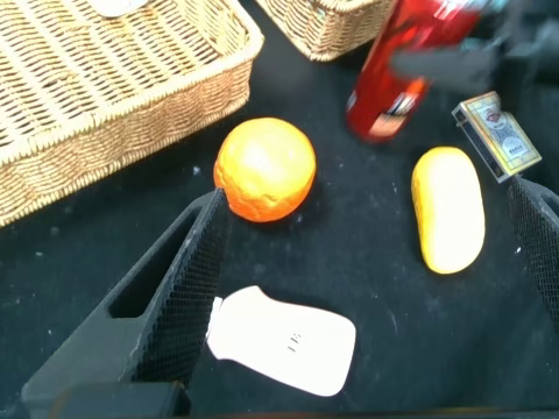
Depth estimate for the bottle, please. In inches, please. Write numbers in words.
ten inches
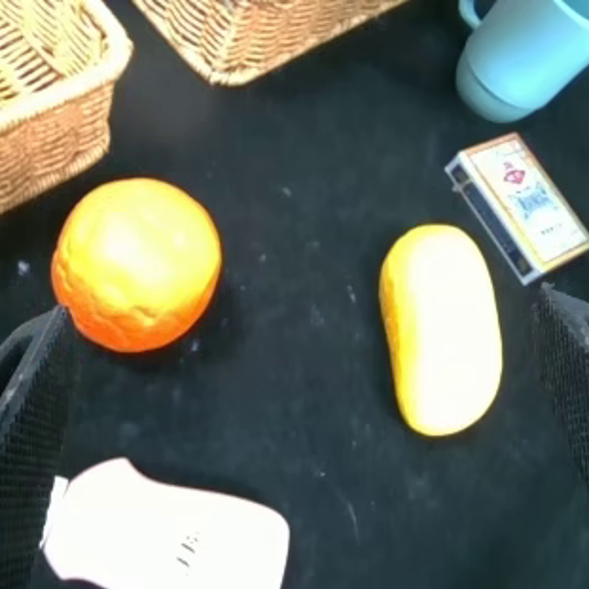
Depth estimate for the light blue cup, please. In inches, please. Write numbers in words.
fifteen inches
